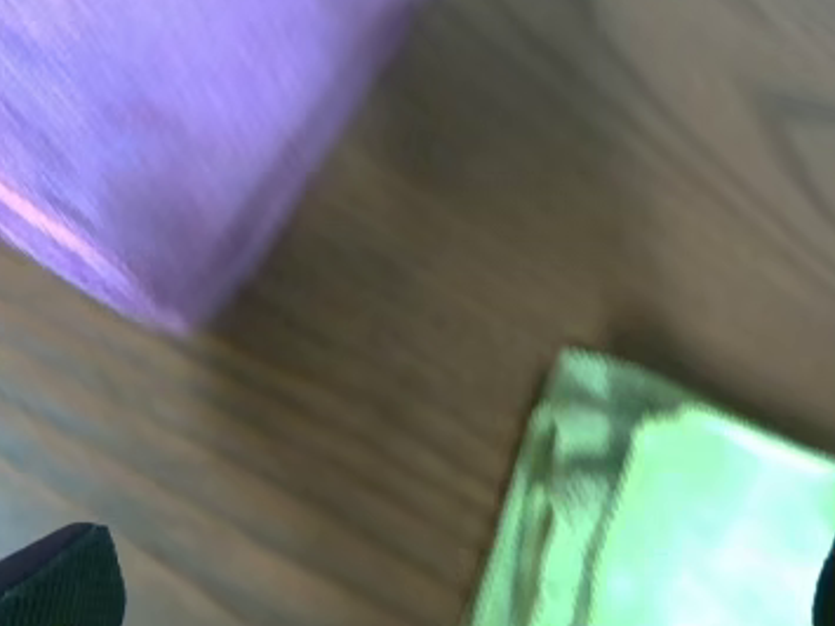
Would the gripper have to move left or right to meet the purple cloth at x=83, y=45?
Answer:
Left, I think.
Would the jaws have to travel up or down in the wrist-cam image to be aimed directly at the purple cloth at x=83, y=45?
Answer:
Up, in its own frame.
